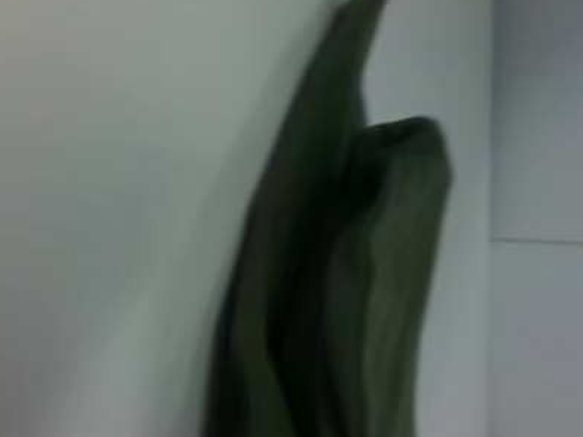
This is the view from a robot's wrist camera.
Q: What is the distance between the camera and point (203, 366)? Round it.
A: 20 cm
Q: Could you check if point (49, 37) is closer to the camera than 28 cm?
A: Yes
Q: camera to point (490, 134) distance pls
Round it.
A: 99 cm
